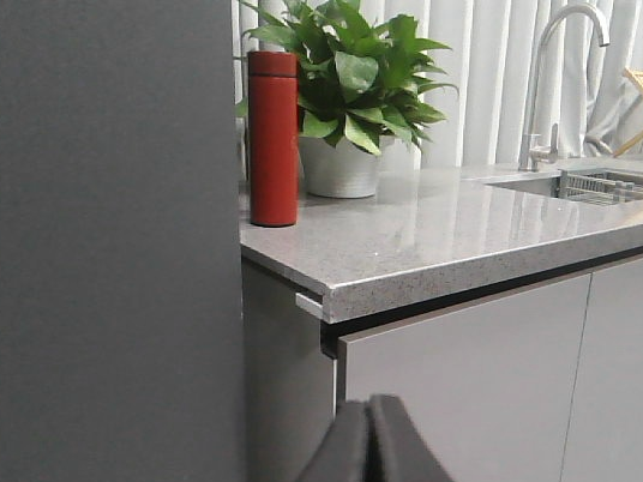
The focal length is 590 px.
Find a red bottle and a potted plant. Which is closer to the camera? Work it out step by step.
Red bottle: at (274, 137), depth ~ 88.2 cm
Potted plant: at (342, 89), depth ~ 111.4 cm
Comparison: 88.2 < 111.4
Closer to the camera: red bottle
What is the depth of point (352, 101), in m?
1.133
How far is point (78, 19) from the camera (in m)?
0.445
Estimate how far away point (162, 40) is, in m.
0.491
